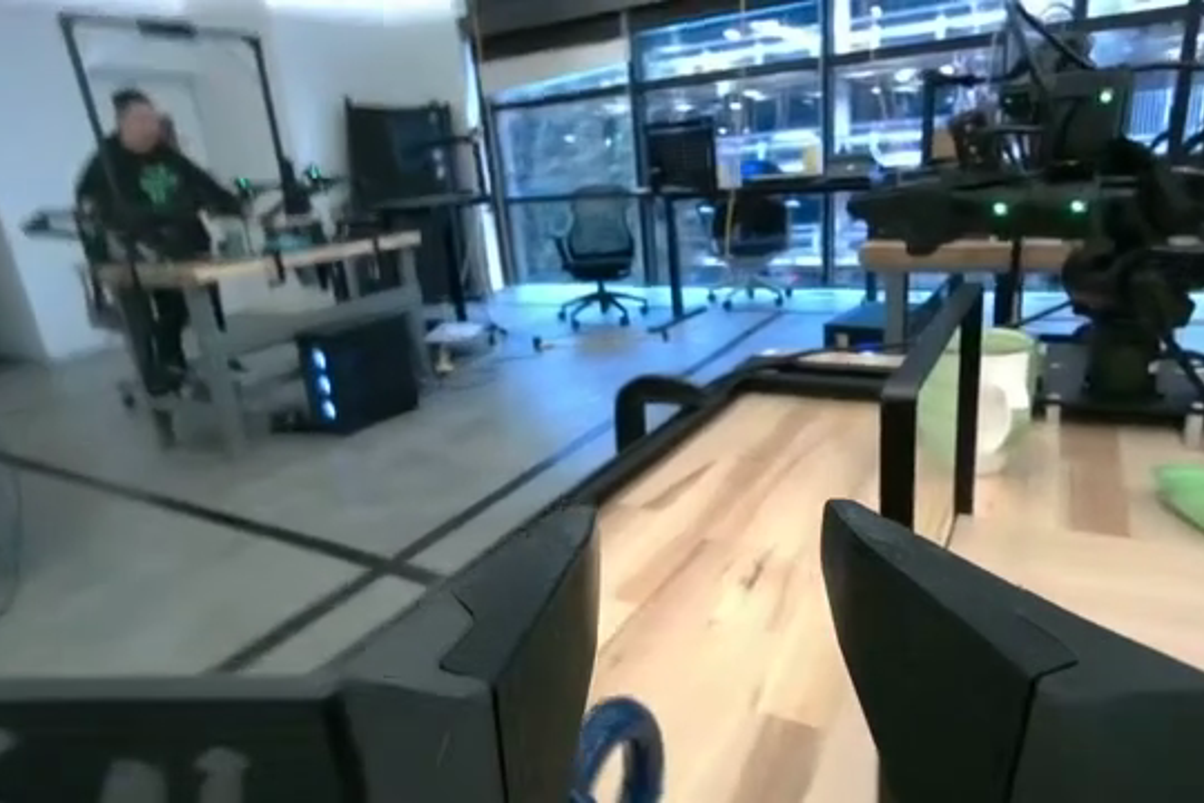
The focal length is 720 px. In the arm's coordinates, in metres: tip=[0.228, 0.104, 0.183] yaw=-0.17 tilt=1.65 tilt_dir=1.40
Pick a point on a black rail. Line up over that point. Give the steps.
Black rail: pixel (962, 313)
Where the gripper would land: below the picture
Error right in the picture ≈ 0.133 m
Error up in the picture ≈ 0.225 m
Picture right, in the arm's axes = (cos(yaw), sin(yaw)) = (cos(-0.17), sin(-0.17)) = (0.986, -0.169)
Picture up, in the arm's axes = (-sin(yaw), cos(yaw)) = (0.169, 0.986)
Move = error right × picture right + error up × picture up = 0.133 × (0.986, -0.169) + 0.225 × (0.169, 0.986) = (0.169, 0.199) m
New position = tip + move = (0.228, 0.104) + (0.169, 0.199) = (0.397, 0.303) m
Distance to move = √(0.169² + 0.199²) = 0.261 m
Lined up before the move (within 0.02 m)? 0.261 ≥ 0.02, so no
